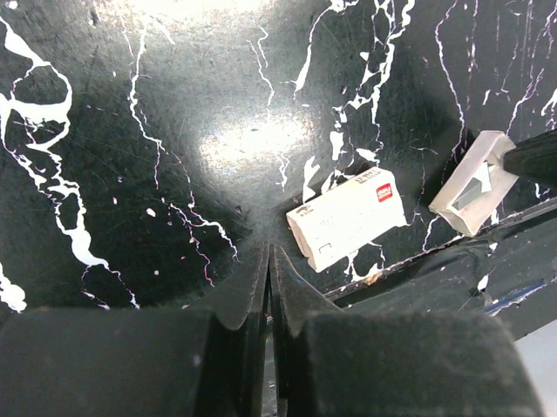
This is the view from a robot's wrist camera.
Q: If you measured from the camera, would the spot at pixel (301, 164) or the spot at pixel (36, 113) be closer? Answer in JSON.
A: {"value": "spot at pixel (36, 113)"}
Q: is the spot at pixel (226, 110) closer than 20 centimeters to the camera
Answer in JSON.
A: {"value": true}
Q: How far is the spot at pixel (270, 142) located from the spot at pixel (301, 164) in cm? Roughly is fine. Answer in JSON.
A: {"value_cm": 2}
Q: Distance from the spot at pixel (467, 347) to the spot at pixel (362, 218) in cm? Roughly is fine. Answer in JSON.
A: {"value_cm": 14}
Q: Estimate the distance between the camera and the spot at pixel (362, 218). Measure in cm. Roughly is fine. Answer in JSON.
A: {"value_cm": 17}
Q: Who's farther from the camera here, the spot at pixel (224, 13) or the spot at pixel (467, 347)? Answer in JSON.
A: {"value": "spot at pixel (224, 13)"}
